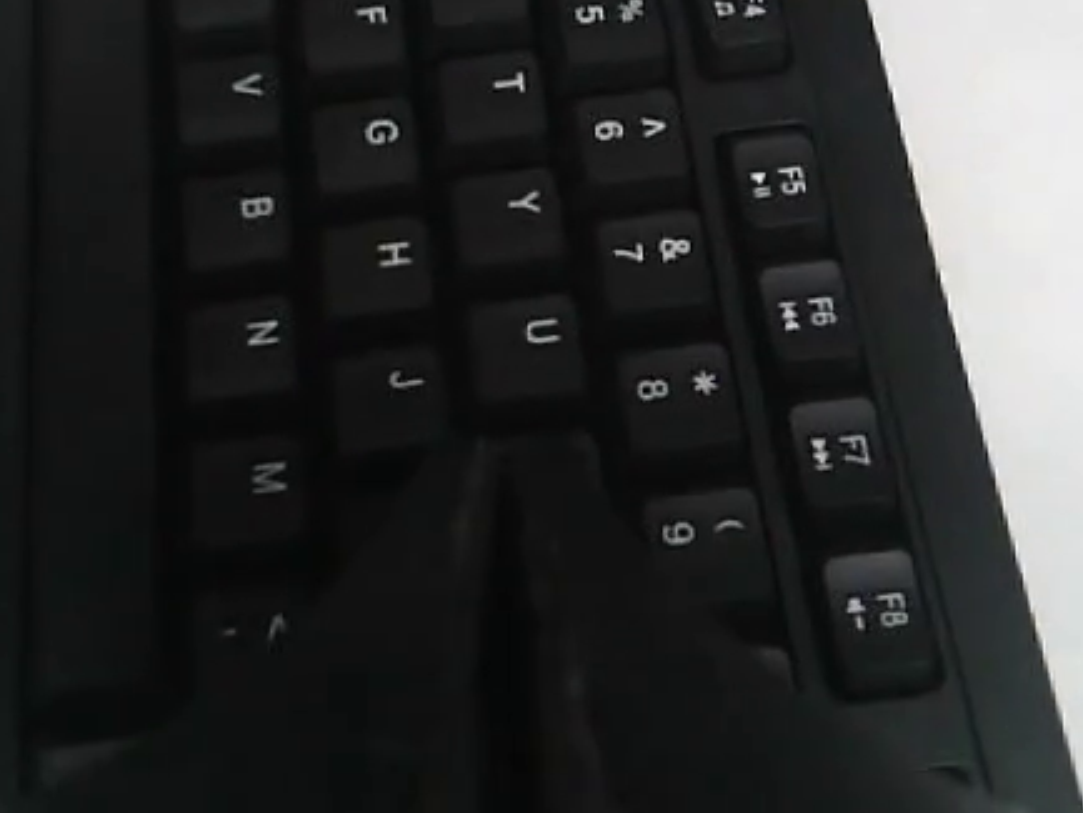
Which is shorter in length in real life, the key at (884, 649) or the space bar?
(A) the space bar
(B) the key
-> B
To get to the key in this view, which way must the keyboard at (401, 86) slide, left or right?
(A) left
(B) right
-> B
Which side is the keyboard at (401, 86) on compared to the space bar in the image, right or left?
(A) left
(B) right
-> B
